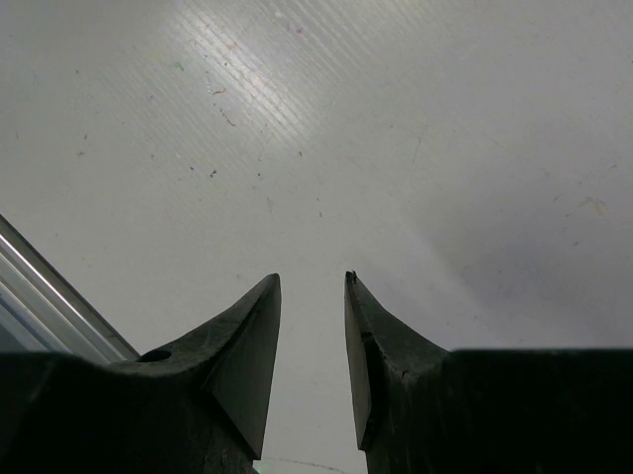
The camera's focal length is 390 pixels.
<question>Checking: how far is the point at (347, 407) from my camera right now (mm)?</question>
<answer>about 295 mm</answer>
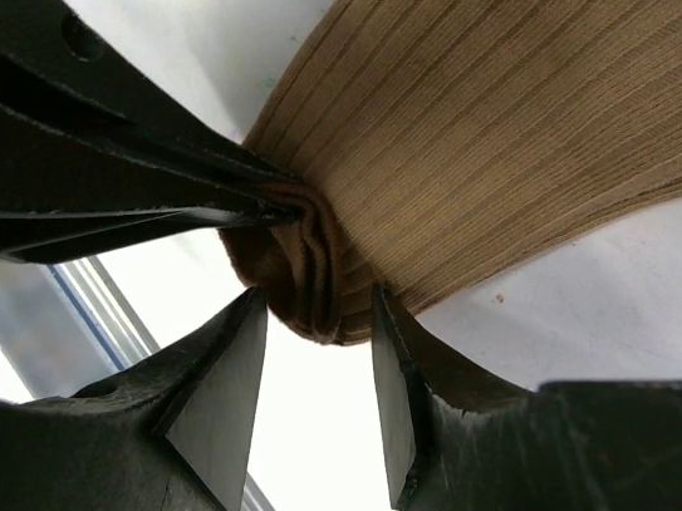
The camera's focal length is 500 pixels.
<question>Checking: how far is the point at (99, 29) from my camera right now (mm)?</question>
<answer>about 201 mm</answer>
